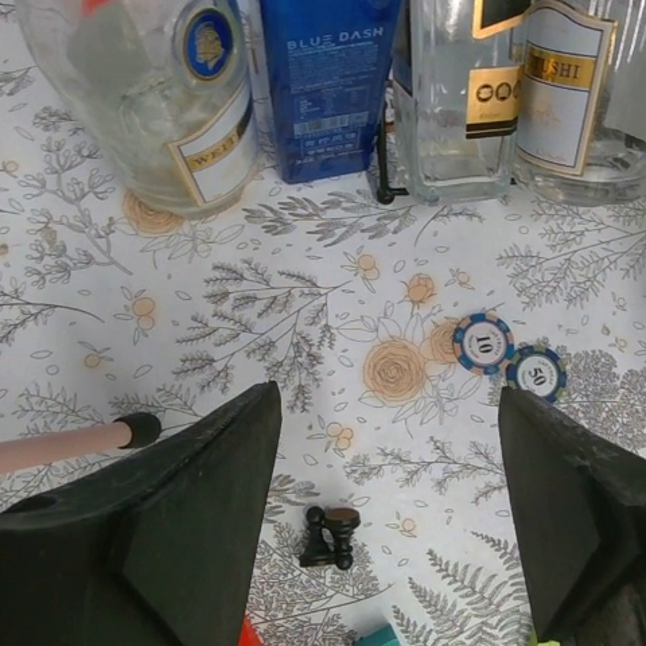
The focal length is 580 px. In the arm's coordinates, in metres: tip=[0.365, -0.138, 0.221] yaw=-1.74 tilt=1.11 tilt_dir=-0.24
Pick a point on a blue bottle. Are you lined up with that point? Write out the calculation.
Blue bottle: at (329, 37)
Where the gripper would land if lowered straight down: (342, 437)
Gap right in the picture ≈ -0.017 m
Gap up in the picture ≈ 0.159 m
Picture right, in the arm's axes = (cos(yaw), sin(yaw)) = (cos(-1.74), sin(-1.74)) = (-0.168, -0.986)
Picture up, in the arm's axes = (-sin(yaw), cos(yaw)) = (0.986, -0.168)
Move = gap right × picture right + gap up × picture up = -0.017 × (-0.168, -0.986) + 0.159 × (0.986, -0.168) = (0.160, -0.010) m
Target = tip + move = (0.365, -0.138) + (0.160, -0.010) = (0.525, -0.148) m
Distance to move = √(0.160² + (-0.010)²) = 0.160 m
Lined up (within 0.02 m)? 0.160 ≥ 0.02, so no
